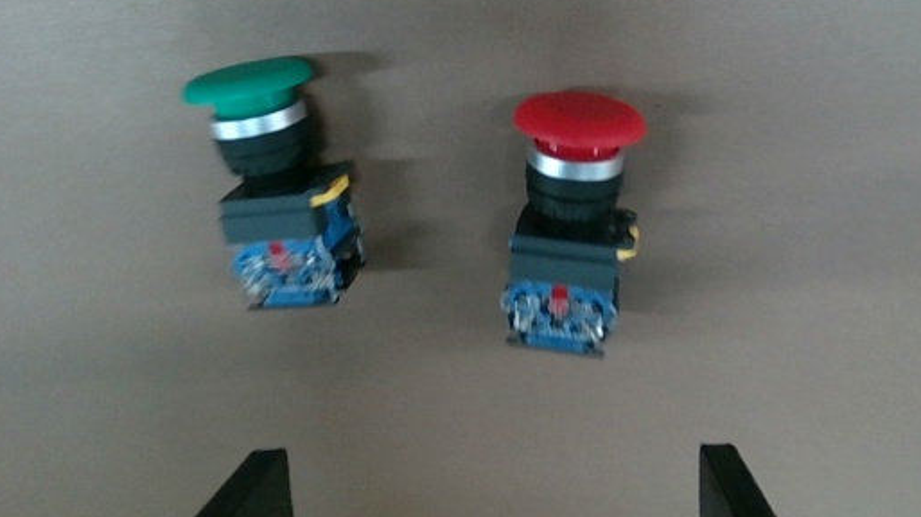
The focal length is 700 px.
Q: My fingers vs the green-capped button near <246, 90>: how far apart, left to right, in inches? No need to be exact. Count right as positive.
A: -3
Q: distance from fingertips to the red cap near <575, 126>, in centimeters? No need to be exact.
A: 9
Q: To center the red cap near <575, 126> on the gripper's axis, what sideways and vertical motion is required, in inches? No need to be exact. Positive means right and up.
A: [1, 3]
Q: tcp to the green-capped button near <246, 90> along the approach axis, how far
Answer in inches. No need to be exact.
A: 2
